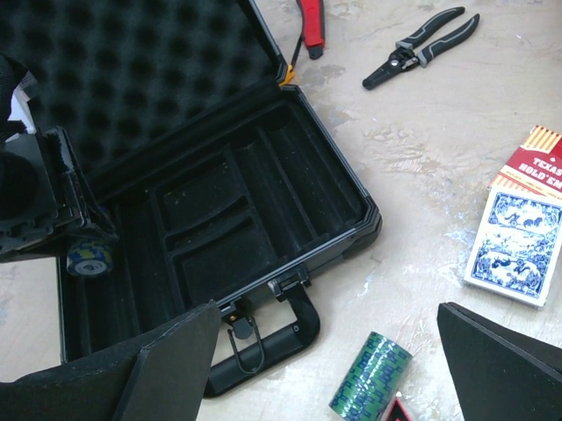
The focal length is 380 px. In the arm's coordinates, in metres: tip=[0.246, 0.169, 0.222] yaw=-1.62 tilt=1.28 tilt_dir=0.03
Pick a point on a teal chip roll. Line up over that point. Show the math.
Teal chip roll: at (367, 389)
Where the gripper would land: (388, 372)
Error right in the image ~ -0.016 m
Error up in the image ~ -0.012 m
Image right, in the arm's axes = (cos(yaw), sin(yaw)) = (cos(-1.62), sin(-1.62)) = (-0.049, -0.999)
Image up, in the arm's axes = (-sin(yaw), cos(yaw)) = (0.999, -0.049)
Move = error right * image right + error up * image up = -0.016 * (-0.049, -0.999) + (-0.012) * (0.999, -0.049) = (-0.011, 0.017) m
Goal = tip + move = (0.246, 0.169) + (-0.011, 0.017) = (0.235, 0.186) m
Length of the move = sqrt((-0.011)**2 + 0.017**2) = 0.02025 m
Lined up before moving (within 0.02 m)? 0.02025 >= 0.02, so no
